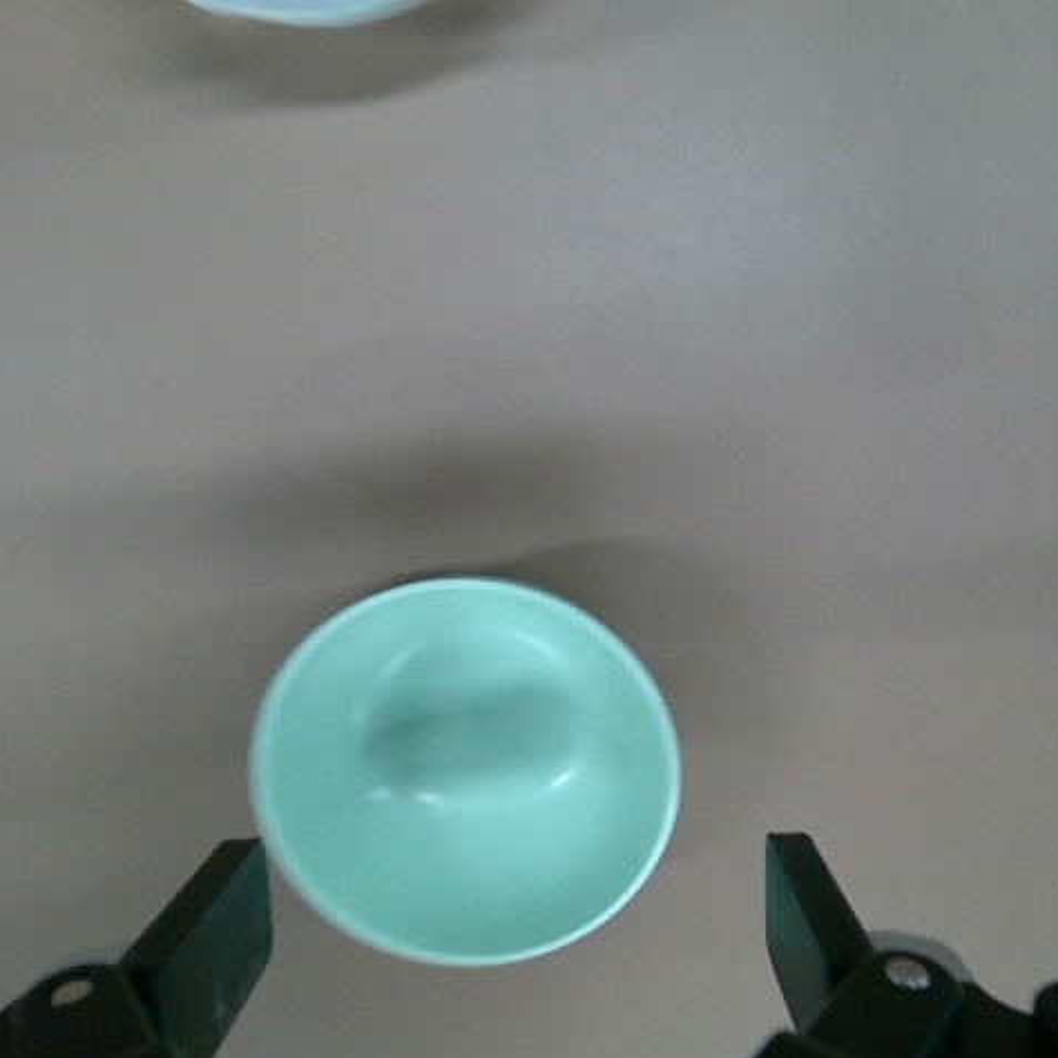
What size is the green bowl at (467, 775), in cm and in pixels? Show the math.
Physical span ≈ 14.1 cm
Edge pixels: (251, 772), (679, 772)
Span in pixels = 679 - 251 = 428 px
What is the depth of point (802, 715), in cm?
32.5
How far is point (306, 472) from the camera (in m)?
0.304
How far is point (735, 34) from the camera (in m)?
0.273
